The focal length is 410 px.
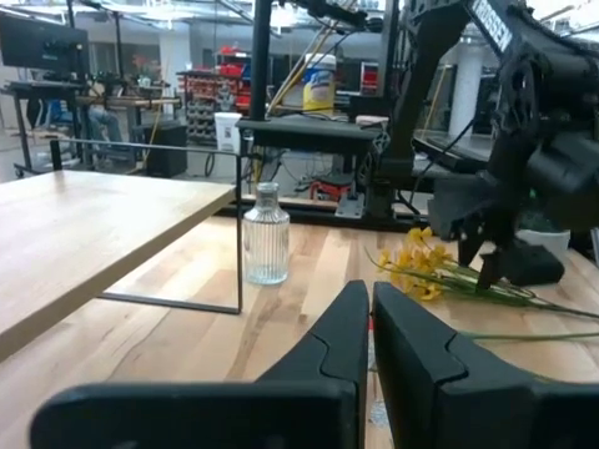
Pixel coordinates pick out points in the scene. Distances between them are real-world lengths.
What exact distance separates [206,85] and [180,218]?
400.5 cm

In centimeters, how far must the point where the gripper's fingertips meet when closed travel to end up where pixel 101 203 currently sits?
31.3

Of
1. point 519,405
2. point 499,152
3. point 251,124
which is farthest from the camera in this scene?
point 251,124

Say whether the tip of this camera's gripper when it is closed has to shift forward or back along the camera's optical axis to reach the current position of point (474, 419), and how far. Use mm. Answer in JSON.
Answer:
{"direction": "back", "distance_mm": 63}

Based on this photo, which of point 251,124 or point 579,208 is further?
point 251,124

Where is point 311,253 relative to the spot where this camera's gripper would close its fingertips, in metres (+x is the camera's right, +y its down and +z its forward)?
(0.001, 0.028, 0.557)

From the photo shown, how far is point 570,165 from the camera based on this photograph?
1.081 feet

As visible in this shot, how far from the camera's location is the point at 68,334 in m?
0.45

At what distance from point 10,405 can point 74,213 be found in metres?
0.17

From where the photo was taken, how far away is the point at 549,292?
0.56 m

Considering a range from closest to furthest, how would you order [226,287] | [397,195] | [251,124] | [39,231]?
1. [39,231]
2. [226,287]
3. [397,195]
4. [251,124]

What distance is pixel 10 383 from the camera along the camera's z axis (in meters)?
0.37

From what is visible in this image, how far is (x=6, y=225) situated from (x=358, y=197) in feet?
2.18

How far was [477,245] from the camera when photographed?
1.431 ft

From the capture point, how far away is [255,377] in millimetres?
380

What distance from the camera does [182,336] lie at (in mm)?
443

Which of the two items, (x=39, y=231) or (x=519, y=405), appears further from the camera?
(x=39, y=231)

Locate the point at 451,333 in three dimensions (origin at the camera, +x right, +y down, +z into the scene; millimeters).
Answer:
(28, 20, 72)

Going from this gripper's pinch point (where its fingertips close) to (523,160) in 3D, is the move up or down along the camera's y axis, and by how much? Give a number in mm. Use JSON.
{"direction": "up", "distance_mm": 83}

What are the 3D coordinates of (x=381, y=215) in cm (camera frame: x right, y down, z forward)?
(15.9, -1.8, 77.1)

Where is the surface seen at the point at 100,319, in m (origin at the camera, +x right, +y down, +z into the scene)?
(-0.224, 0.108, 0.474)

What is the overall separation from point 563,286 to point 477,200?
293 mm

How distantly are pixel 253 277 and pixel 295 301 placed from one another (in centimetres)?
7.5

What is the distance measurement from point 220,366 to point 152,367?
0.06 metres

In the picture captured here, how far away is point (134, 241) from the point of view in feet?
0.92

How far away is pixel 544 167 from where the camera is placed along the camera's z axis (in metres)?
0.35
